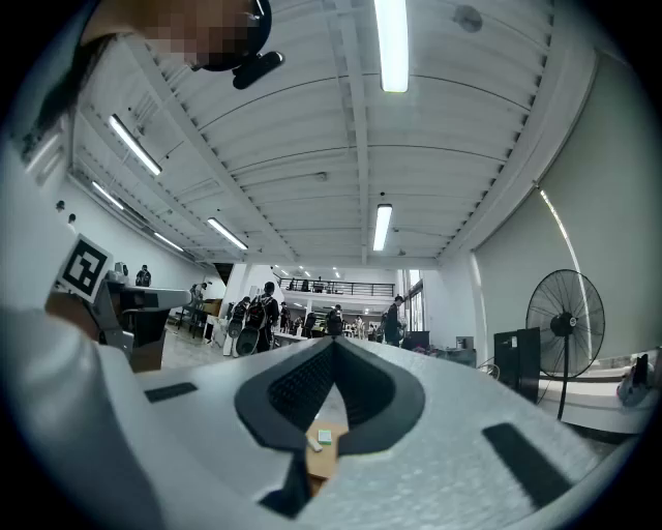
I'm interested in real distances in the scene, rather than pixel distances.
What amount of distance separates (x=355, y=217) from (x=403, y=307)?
5.554 metres

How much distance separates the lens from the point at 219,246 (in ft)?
13.043

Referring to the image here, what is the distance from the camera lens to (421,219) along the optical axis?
243.0cm

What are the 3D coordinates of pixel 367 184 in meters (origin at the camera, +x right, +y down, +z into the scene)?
(0.421, -0.925, 1.812)

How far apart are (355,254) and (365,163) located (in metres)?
2.522

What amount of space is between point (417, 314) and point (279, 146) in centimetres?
636.6

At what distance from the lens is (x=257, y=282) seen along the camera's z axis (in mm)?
4972

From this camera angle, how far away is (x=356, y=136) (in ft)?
4.152

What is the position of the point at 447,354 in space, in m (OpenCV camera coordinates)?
(1.788, 1.505, 1.911)

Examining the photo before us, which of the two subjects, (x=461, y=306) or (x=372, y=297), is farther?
(x=372, y=297)

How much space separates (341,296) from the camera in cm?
617.9

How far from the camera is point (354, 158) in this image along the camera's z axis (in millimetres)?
1632

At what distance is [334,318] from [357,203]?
3.447 meters

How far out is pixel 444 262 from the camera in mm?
3274

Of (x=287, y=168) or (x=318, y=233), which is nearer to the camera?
(x=287, y=168)

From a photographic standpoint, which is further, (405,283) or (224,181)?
(405,283)

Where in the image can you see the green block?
(324,438)

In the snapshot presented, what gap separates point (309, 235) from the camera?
327.8 cm
